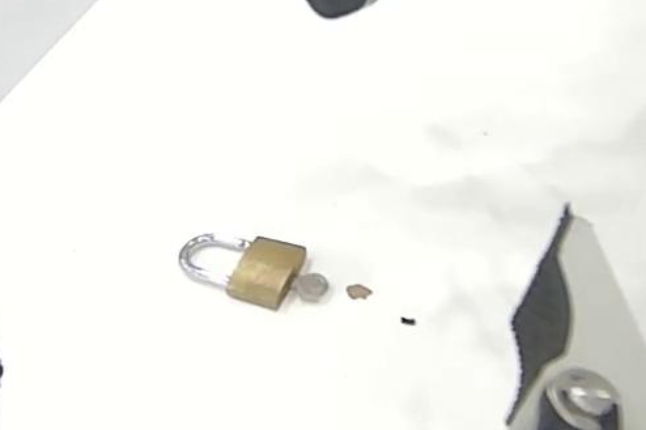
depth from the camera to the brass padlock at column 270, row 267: 14 in
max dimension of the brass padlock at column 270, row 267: 4 in
